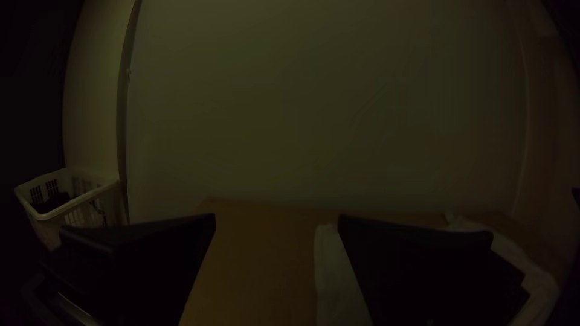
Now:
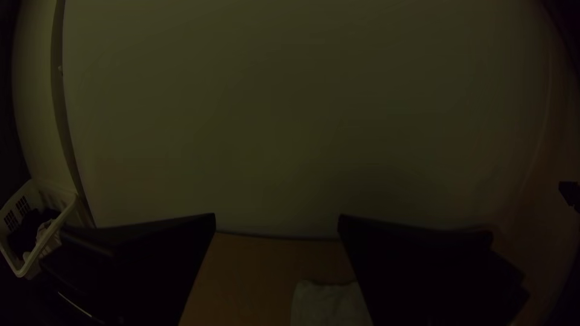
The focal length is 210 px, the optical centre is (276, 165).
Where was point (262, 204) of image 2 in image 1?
[289, 170]
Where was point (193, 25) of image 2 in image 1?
[247, 43]
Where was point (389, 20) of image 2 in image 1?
[367, 38]
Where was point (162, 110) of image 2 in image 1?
[221, 96]
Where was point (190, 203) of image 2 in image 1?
[230, 170]
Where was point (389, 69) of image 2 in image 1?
[371, 68]
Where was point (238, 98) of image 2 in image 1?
[275, 89]
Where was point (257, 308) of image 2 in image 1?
[284, 237]
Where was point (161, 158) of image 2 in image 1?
[214, 132]
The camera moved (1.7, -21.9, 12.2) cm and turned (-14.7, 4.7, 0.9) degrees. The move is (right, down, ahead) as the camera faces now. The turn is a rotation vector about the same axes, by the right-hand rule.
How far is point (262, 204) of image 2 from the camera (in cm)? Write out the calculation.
Match in image 1: (289, 170)
Lens distortion: small
Corrected for the turn = (289, 170) rotated by (14.7, -4.7, -0.9) degrees = (271, 115)
Parallax in y = 115 − 204 = -89 px
Pixels from centre = 115 − 165 = -50 px
Depth = (focal length × move down − pixels from centre × move ahead) / parallax = (210 × (-21.9) − (-50) × 12.2) / (-89) = (-4599 − (-610)) / (-89) = -3989 / (-89) = 44.8 cm
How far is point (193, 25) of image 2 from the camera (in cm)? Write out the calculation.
Match in image 1: (247, 43)
Lens distortion: too large to triangulate
Depth ≈ 27.3 cm
